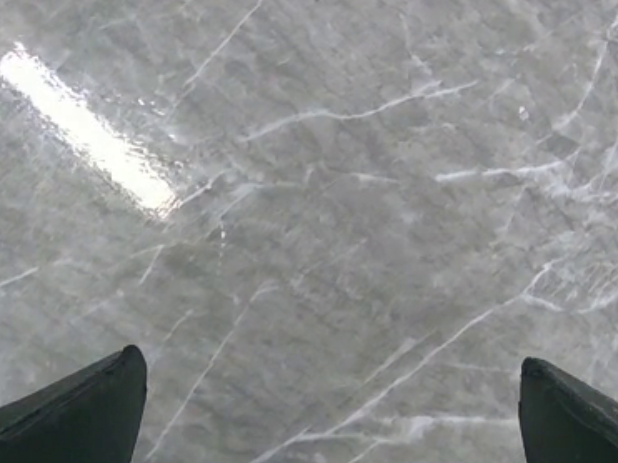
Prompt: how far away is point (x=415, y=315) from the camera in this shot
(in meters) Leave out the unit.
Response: 0.335

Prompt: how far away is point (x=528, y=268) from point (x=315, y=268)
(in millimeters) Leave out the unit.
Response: 126

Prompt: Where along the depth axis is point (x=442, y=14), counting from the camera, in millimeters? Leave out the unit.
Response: 345

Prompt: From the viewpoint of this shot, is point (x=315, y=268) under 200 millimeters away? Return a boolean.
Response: false

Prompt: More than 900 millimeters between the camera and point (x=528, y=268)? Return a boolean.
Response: false

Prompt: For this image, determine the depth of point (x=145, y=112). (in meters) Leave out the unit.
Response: 0.297

